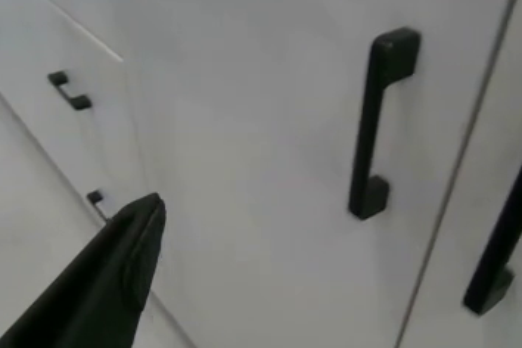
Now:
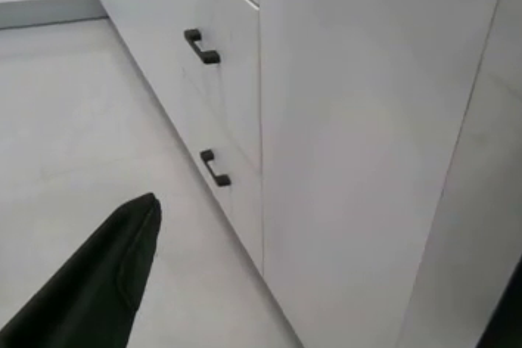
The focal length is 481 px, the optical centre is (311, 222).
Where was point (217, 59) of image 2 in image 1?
[88, 104]
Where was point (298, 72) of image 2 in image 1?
[172, 128]
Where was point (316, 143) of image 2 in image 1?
[201, 195]
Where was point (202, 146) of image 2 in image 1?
[88, 188]
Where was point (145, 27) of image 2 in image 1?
[4, 60]
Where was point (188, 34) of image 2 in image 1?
[52, 78]
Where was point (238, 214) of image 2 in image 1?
hidden
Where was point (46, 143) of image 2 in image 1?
out of view
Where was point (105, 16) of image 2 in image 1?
out of view
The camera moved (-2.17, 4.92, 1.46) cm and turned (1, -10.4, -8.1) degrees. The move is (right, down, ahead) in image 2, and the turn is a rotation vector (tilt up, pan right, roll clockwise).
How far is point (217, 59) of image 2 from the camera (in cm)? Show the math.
In image 1: (88, 104)
Lens distortion: small
Without the rotation = (88, 104) rotated by (-1, 10.4, 8.1) degrees = (204, 97)
Disparity in y = 97 - 59 = 38 px
Pixels from centre = 97 - 222 = -125 px
Depth = (focal length · move down - pixels from centre · move ahead) / disparity = (481 · 4.92 - (-125) · 1.46) / 38 = (2366.52 - (-182.5)) / 38 = 2549.02 / 38 = 67.1 cm
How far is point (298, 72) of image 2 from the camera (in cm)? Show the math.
In image 1: (172, 128)
Lens distortion: small
Without the rotation = (172, 128) rotated by (-1, 10.4, 8.1) degrees = (276, 128)
Disparity in y = 128 - 72 = 56 px
Pixels from centre = 128 - 222 = -94 px
Depth = (focal length · move down - pixels from centre · move ahead) / disparity = (481 · 4.92 - (-94) · 1.46) / 56 = (2366.52 - (-137.24)) / 56 = 2503.76 / 56 = 44.7 cm
